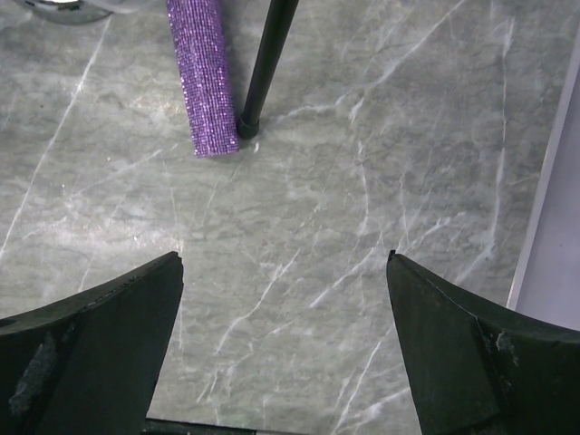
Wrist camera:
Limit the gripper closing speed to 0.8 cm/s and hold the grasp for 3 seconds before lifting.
Question: Need depth of the purple glittery tube at (203, 77) from the camera. Measure in cm.
Answer: Approx. 26.7 centimeters.

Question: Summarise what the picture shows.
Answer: Two dark gripper fingers reach over a grey marbled surface towards a sparkly purple item and a thin black rod, with a pale flat-sided object at the right edge.

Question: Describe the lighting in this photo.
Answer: Dim and fairly even

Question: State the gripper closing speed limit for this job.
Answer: 0.8 cm/s

Question: Find the distance between the surface at (26, 267) and the camera. Measure in cm.
Answer: Approx. 32.4 centimeters.

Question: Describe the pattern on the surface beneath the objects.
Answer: It is grey with pale, marble-like veins running across it.

